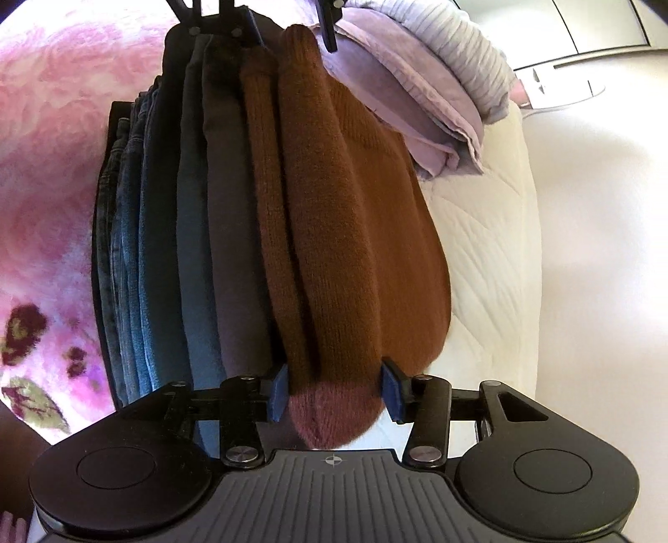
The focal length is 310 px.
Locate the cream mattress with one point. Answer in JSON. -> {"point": [488, 259]}
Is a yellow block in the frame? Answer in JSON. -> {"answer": false}
